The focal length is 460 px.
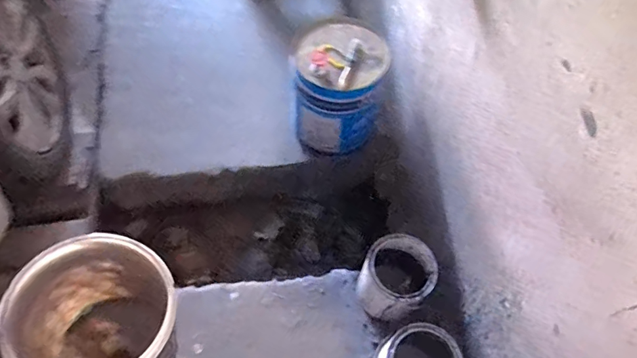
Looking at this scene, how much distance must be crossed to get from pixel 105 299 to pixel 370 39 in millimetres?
1085

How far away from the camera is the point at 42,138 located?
1316mm

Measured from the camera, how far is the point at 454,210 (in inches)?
45.05

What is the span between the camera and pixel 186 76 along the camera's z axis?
5.558 feet

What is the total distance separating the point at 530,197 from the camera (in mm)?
829

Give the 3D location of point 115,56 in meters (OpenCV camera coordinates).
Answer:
(-0.792, -0.482, 1.790)

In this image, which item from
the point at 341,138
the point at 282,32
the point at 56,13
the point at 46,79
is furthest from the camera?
the point at 282,32

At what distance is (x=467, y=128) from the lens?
40.27 inches

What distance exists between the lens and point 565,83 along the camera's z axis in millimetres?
672

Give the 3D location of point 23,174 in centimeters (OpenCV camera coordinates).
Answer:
(-84.2, -1.2, 130.9)

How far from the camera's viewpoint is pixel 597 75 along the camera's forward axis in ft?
1.995

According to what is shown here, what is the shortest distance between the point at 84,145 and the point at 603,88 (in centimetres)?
149.5

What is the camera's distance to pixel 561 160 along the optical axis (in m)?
0.714

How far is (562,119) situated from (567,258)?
0.228 meters

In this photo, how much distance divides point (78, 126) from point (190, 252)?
23.23 inches

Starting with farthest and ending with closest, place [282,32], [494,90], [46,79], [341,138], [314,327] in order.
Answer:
[282,32] > [46,79] > [341,138] > [314,327] > [494,90]

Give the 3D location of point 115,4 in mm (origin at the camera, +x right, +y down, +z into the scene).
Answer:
(-845, -730, 1909)

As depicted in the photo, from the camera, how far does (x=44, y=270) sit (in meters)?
0.287

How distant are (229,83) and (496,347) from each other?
1.210 meters

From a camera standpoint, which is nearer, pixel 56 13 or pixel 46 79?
pixel 46 79

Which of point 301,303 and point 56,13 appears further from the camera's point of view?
point 56,13

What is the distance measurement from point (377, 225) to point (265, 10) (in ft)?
3.402

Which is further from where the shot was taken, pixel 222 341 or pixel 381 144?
pixel 381 144
